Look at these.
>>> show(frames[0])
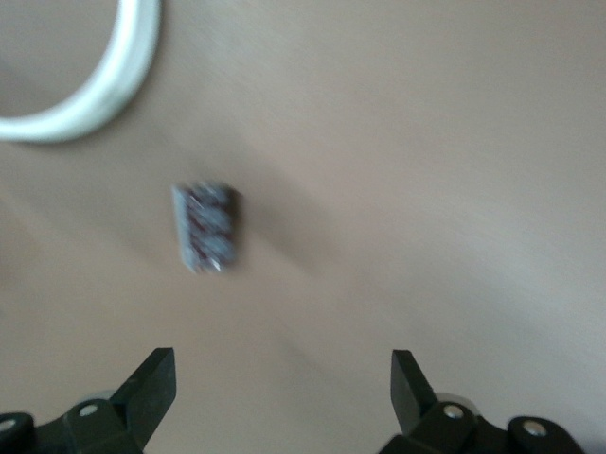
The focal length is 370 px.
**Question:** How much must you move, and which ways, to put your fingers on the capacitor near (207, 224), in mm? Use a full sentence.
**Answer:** Reaching the capacitor near (207, 224) means the fingers travel 46 millimetres left, 62 millimetres up and 52 millimetres forward.

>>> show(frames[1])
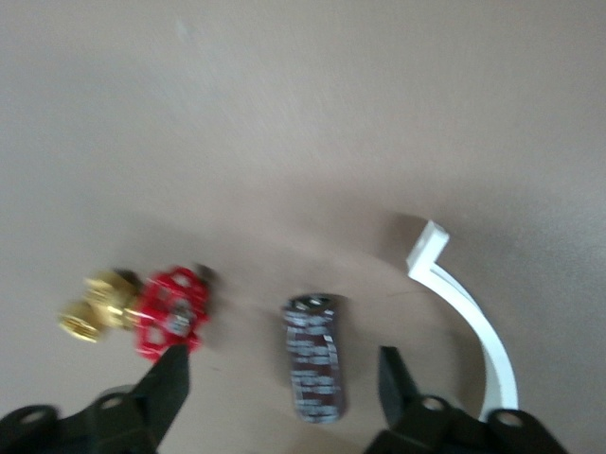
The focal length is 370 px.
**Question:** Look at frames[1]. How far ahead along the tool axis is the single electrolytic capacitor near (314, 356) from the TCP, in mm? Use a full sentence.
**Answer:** Counting only the direction the gripper points, the single electrolytic capacitor near (314, 356) is ahead of the jaw tips by 15 millimetres.

